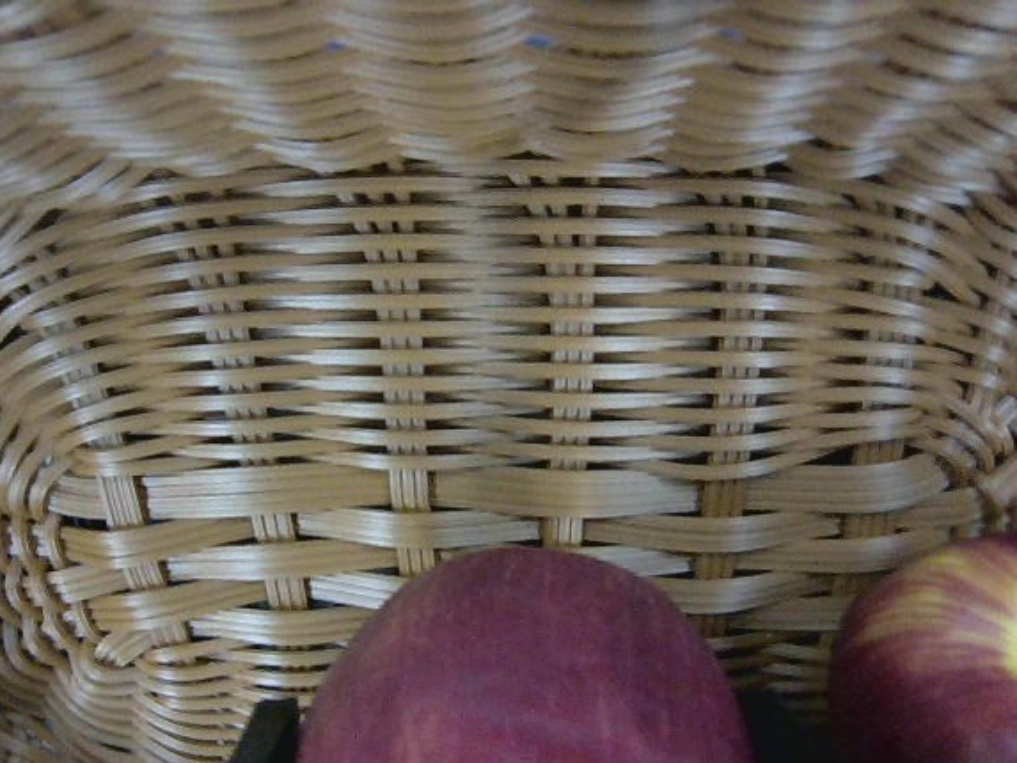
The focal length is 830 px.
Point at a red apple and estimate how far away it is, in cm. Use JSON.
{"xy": [529, 701], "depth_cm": 11.5}
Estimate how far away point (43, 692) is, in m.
0.197
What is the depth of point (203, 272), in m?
0.162
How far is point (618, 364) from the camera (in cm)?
16.8
